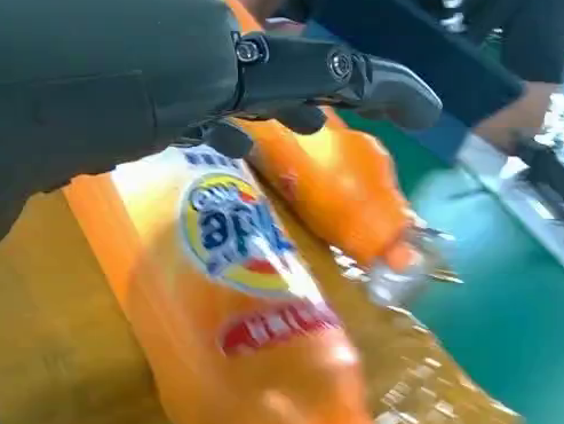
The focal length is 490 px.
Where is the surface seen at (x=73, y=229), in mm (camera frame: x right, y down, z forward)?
(-96, 9, 235)

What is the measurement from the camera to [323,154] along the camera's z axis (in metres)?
0.304

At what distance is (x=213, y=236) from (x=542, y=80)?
0.709m

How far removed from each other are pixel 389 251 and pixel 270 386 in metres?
0.152

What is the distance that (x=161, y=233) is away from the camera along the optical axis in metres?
0.193

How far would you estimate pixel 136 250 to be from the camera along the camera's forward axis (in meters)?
0.196

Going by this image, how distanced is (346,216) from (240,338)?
144 mm

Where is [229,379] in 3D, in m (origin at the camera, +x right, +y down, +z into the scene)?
(-0.018, 0.058, 0.167)

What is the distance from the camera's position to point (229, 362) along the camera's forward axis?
0.170 m

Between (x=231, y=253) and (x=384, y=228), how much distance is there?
13.3 centimetres

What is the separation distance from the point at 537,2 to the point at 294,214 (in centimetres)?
59.5

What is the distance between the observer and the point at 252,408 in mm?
163

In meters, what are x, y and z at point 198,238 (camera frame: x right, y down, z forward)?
(-0.032, 0.011, 0.192)

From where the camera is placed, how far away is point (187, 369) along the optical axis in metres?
0.174

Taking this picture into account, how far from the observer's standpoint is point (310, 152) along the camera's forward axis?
1.006ft

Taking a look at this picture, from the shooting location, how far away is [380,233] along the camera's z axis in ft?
0.967

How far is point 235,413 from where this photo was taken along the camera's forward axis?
16.4cm
